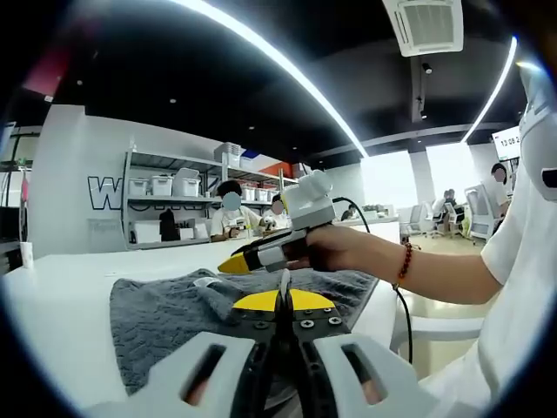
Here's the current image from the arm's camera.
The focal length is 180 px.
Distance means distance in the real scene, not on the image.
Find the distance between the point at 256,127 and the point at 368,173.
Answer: The distance from the point at 256,127 to the point at 368,173 is 380 cm.
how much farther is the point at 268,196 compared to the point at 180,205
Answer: With the point at 180,205 set to zero depth, the point at 268,196 sits at 88 cm.
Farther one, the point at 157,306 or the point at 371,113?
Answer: Comparing the point at 157,306 with the point at 371,113, the object at greater depth is the point at 371,113.
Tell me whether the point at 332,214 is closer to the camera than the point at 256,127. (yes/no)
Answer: Yes.
